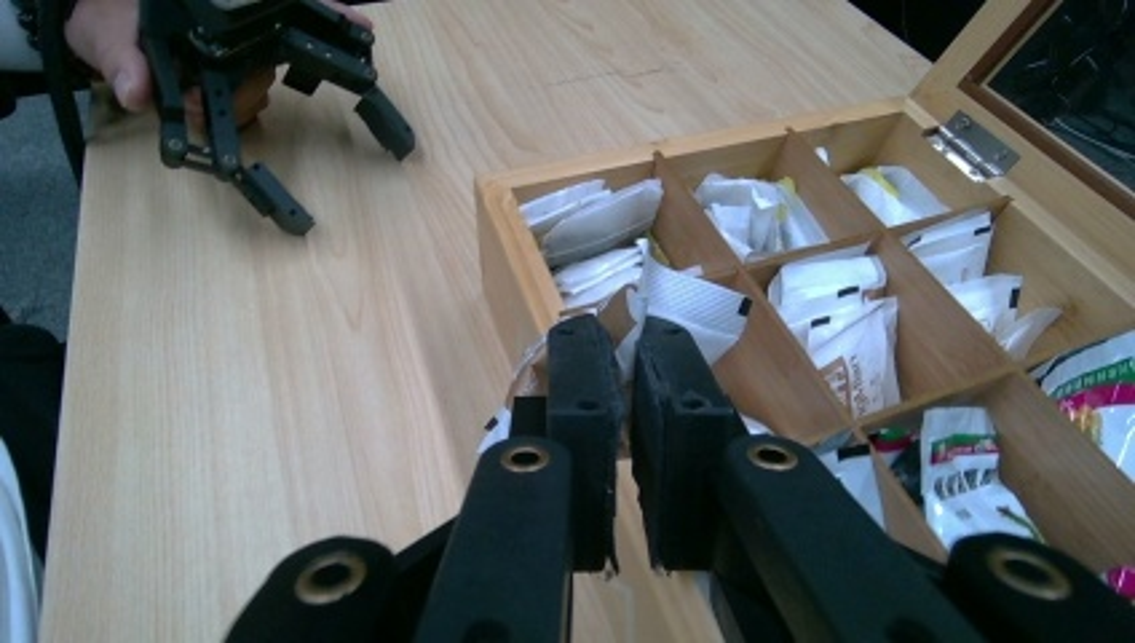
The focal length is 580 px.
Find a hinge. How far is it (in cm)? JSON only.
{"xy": [975, 151], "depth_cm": 27.1}
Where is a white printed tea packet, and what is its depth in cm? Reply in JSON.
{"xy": [887, 188], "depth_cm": 29.1}
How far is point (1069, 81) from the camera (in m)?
0.249
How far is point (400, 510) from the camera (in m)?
0.231
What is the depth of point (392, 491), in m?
0.236
